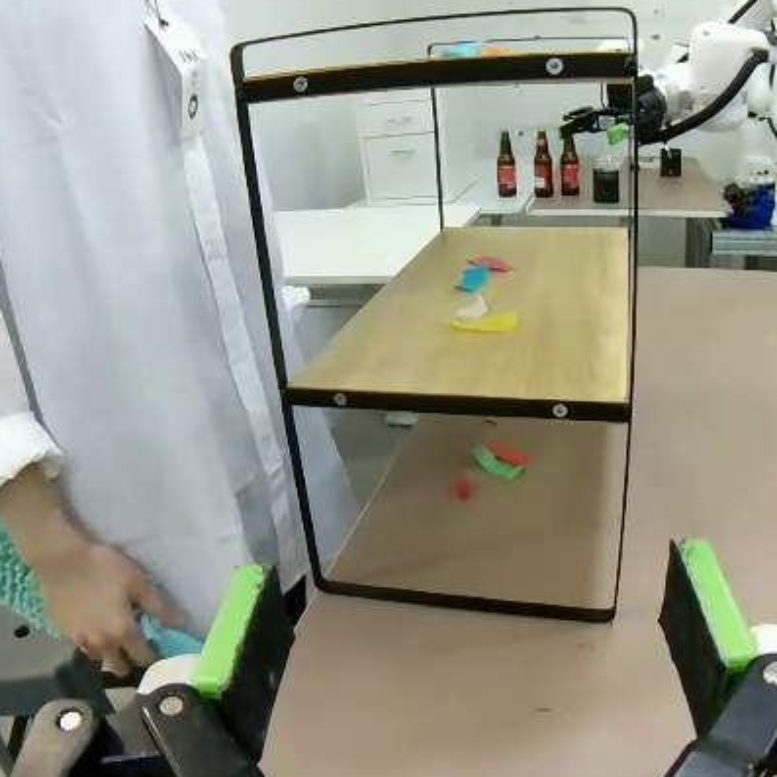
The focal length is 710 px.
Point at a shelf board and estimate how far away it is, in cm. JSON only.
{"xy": [533, 541], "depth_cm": 51.5}
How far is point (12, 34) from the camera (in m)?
0.414
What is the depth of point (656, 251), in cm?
230.6
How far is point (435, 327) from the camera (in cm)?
48.2
